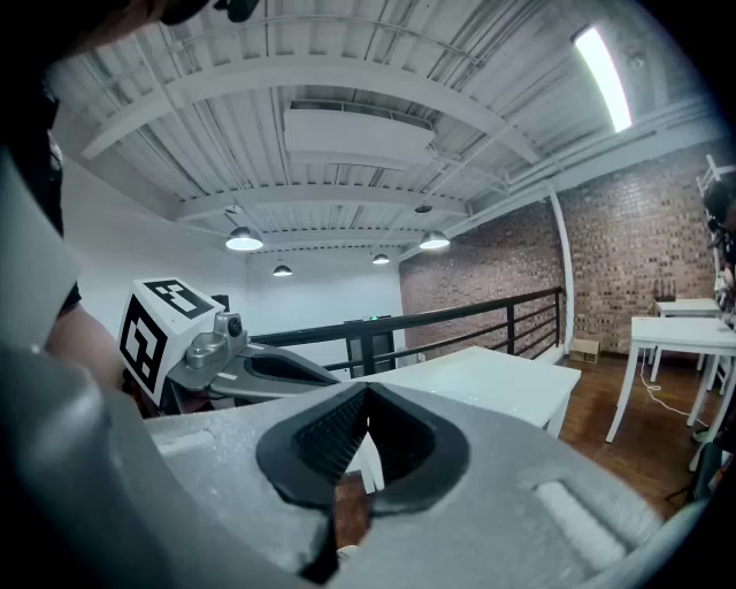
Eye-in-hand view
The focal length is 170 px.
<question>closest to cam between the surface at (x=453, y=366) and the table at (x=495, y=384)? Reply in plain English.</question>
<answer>The table at (x=495, y=384) is nearer.</answer>
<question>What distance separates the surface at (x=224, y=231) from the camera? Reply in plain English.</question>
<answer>Estimated at 3.10 m.</answer>
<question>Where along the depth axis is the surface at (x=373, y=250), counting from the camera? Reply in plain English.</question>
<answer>Roughly 6.27 m from the viewpoint.</answer>
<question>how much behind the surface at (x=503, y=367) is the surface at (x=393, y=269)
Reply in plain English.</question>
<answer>By about 6.03 m.</answer>
